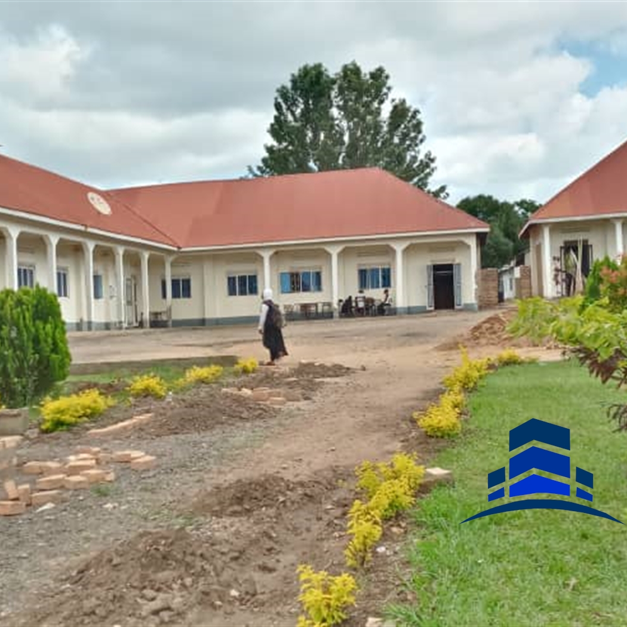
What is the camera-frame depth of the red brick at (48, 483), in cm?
621.1
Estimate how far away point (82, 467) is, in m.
6.52
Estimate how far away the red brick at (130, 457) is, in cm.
696.1
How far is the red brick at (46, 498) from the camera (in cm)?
595.3
